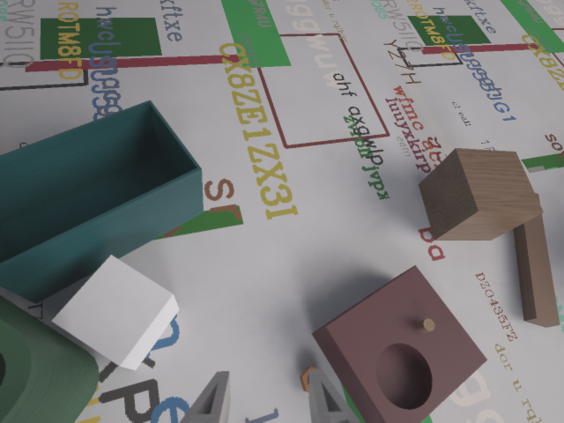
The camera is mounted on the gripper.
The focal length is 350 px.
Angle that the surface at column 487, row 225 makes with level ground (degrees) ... 90 degrees
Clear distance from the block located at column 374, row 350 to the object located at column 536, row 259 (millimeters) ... 65 mm
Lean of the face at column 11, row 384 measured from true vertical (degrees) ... 90 degrees
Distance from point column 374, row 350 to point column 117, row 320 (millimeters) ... 132 mm
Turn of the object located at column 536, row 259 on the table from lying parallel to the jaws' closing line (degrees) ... 76 degrees
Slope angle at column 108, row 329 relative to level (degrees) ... 0 degrees
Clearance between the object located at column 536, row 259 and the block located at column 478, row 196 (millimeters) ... 21 mm
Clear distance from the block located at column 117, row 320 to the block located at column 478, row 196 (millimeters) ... 188 mm
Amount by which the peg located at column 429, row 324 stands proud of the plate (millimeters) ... 7 mm
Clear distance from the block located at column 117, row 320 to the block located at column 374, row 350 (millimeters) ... 81 mm
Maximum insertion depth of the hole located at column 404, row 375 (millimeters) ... 11 mm
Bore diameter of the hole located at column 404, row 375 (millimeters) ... 32 mm
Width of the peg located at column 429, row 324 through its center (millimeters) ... 7 mm
